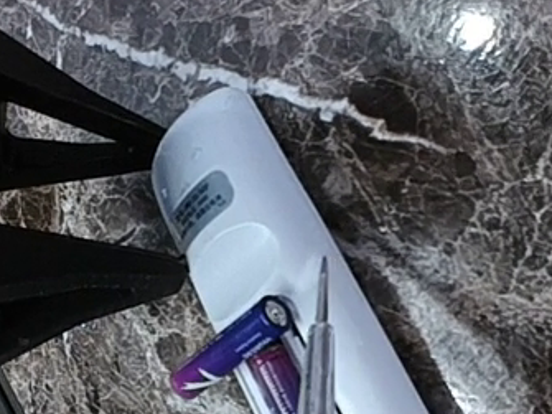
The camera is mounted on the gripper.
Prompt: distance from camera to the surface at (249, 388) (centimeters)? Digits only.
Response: 14.5

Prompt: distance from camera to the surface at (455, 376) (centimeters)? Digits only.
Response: 13.0

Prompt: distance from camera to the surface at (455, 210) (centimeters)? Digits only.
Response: 13.1

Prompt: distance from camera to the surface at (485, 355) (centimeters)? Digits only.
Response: 12.5

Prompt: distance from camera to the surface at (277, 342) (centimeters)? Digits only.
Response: 13.9

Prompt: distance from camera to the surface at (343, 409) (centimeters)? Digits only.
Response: 12.7

